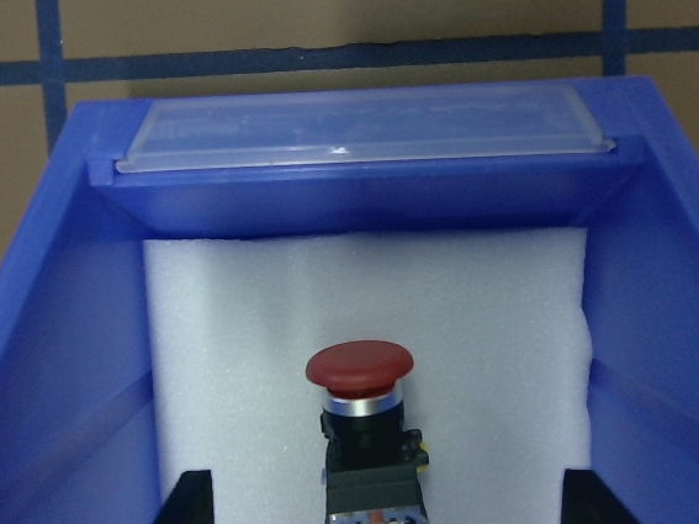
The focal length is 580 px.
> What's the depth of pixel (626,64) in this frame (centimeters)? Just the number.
24.3
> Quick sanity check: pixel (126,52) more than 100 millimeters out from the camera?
yes
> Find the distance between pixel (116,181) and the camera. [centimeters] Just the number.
18.7
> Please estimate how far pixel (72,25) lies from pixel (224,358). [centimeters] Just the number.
15.5
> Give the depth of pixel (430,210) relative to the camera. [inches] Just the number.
8.2
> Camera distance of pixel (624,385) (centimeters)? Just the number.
19.9
